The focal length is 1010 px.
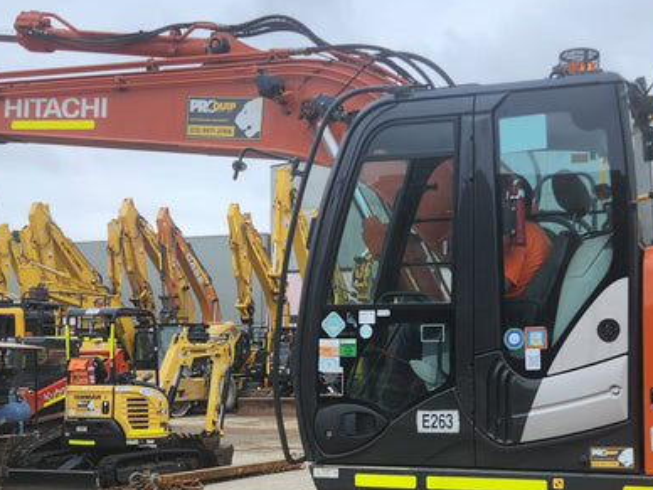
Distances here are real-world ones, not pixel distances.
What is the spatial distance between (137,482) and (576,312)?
9.37 m

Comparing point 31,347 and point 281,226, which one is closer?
point 31,347

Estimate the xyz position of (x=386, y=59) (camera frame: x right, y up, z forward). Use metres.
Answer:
(0.34, 1.02, 5.75)

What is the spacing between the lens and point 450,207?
4.35 metres

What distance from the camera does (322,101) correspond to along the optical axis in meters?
5.81

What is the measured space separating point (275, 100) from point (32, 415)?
30.8ft

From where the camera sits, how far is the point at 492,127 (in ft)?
14.2

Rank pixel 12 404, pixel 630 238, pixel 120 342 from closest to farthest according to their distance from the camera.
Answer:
pixel 630 238, pixel 12 404, pixel 120 342

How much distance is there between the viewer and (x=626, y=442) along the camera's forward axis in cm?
397

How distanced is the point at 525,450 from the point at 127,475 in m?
9.94

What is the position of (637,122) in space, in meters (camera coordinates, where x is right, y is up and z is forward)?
(1.39, 0.55, 4.49)

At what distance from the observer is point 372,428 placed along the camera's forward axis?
4.43 m

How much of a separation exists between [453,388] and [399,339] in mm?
328

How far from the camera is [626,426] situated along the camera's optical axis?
3.98m

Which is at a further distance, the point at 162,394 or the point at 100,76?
the point at 162,394

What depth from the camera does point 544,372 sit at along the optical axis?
411cm

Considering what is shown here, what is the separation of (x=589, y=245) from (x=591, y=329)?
1.14 ft

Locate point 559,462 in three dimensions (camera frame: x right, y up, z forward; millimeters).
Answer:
(972, -903, 4065)

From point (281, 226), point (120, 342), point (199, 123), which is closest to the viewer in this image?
point (199, 123)

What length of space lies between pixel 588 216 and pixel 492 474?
116 centimetres

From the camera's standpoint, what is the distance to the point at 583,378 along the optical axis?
159 inches

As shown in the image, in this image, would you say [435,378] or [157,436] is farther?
[157,436]

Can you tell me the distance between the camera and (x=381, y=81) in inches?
233
